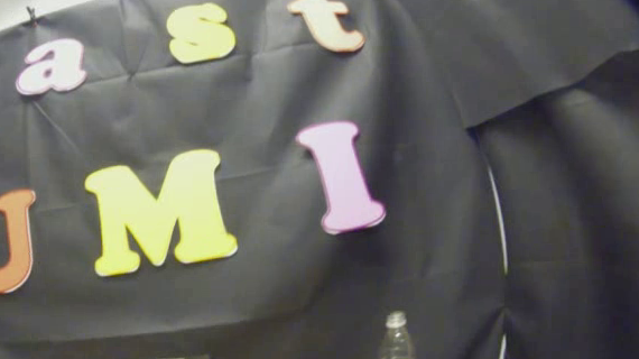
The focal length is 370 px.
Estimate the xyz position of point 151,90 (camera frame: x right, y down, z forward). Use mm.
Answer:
(-443, -301, 912)

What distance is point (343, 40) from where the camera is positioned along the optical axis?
109.7 centimetres

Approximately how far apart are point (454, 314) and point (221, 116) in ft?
2.910

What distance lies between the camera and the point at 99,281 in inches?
28.27

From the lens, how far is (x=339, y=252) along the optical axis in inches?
34.44

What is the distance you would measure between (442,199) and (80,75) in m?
1.118

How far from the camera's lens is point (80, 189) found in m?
0.781

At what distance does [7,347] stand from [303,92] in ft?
3.771

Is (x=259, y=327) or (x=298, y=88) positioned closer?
(x=259, y=327)

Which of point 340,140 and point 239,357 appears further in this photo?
point 340,140

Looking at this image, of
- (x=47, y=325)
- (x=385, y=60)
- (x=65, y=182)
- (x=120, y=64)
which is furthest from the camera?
(x=385, y=60)

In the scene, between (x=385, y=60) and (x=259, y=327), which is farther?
(x=385, y=60)

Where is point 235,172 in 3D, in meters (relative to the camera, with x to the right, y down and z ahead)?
(-0.209, -0.021, 0.897)

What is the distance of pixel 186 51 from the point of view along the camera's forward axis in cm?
98.1

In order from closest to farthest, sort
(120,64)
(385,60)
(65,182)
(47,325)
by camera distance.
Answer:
(47,325)
(65,182)
(120,64)
(385,60)

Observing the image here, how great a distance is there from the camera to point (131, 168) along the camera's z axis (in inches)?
32.93

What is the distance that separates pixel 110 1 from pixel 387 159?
107.8cm

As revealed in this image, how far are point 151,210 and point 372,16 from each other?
1.028 m

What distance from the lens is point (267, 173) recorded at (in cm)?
91.2

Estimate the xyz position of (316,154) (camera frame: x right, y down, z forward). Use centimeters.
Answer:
(-0.5, -7.4, 94.5)

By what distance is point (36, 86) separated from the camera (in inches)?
32.04

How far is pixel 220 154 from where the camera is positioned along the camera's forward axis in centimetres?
90.5

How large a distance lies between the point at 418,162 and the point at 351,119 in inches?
9.04
